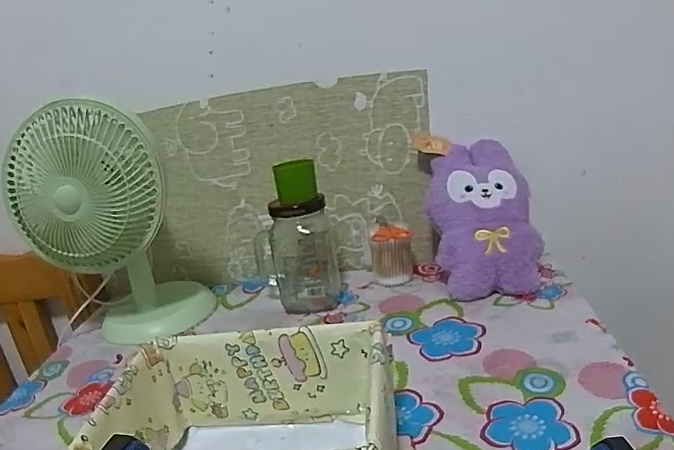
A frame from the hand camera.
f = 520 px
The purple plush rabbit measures 117 millimeters across.
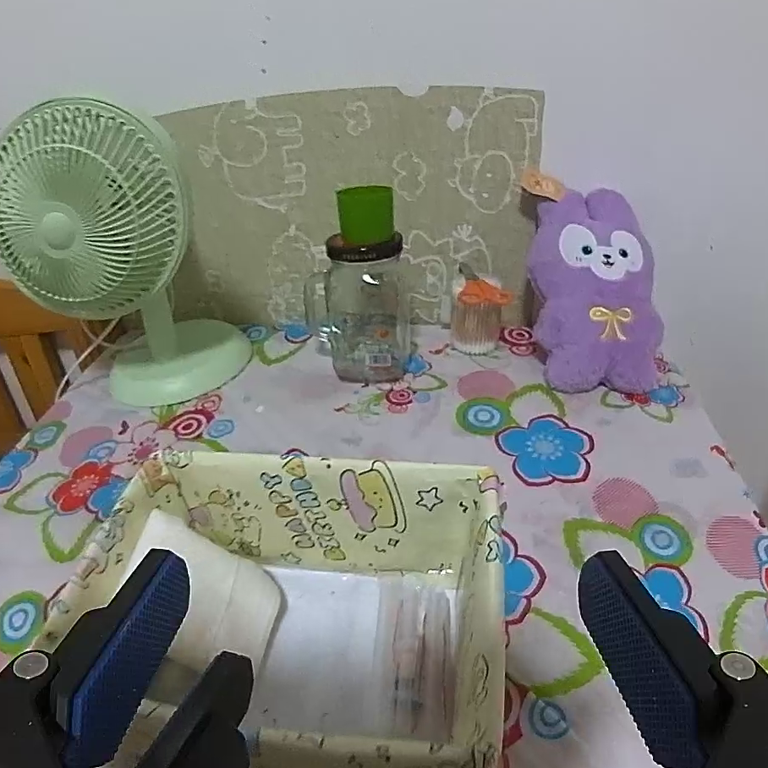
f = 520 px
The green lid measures 47 millimeters across.
